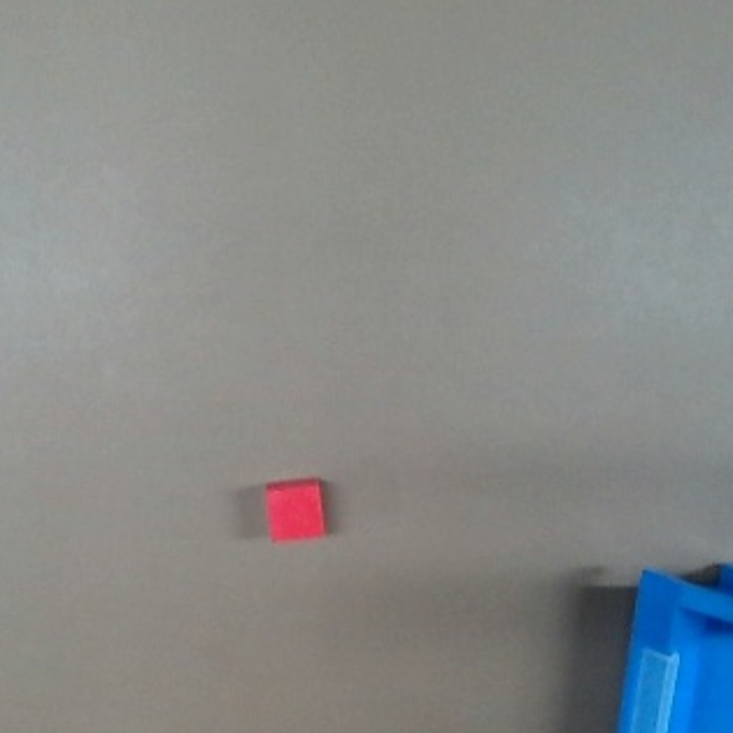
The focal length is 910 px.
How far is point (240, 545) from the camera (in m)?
0.625
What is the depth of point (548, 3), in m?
0.564
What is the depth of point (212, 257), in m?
0.597
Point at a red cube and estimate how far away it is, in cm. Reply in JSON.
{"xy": [292, 503], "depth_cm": 59.9}
